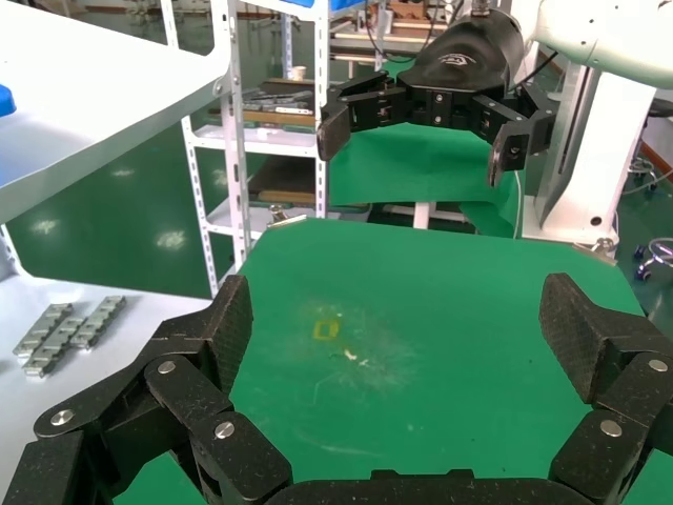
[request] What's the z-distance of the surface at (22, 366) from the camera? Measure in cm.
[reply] 61.9
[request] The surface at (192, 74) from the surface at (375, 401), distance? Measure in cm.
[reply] 44.0
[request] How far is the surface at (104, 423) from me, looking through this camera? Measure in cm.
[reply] 9.7
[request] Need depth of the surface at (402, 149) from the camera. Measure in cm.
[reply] 163.8
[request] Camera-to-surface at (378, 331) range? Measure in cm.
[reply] 59.6
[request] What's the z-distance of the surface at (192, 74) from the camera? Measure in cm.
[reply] 56.1
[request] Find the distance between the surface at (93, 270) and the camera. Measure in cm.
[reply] 202.6
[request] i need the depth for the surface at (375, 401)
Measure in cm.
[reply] 50.3
